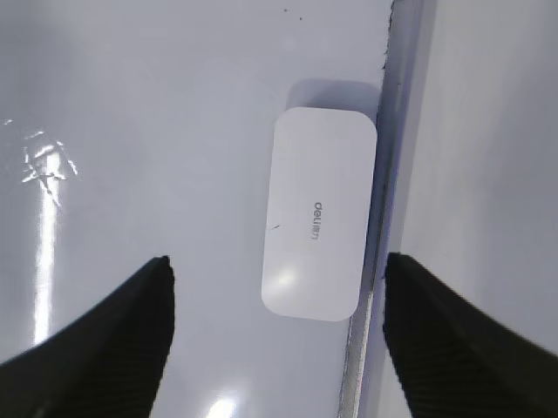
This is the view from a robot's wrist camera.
Operator: In the left-right direction, how far is the eraser at column 317, row 223 from the fingers? No need to be exact.
Robot: Right 27 mm.
Operator: How far in front of the end effector tip, along its axis, is the eraser at column 317, row 223? No need to be exact.
Robot: Around 129 mm.
